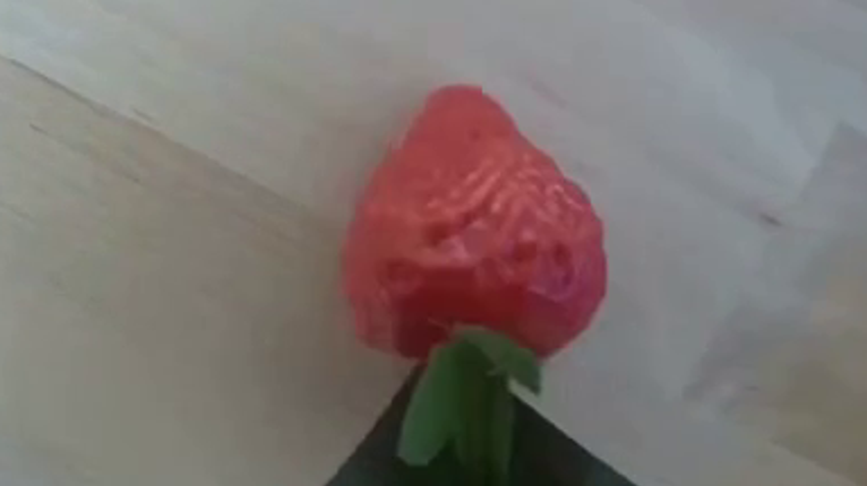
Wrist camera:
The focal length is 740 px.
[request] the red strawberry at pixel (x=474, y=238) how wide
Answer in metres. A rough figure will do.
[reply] 0.03 metres
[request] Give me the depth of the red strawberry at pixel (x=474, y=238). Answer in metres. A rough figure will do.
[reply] 0.08 metres
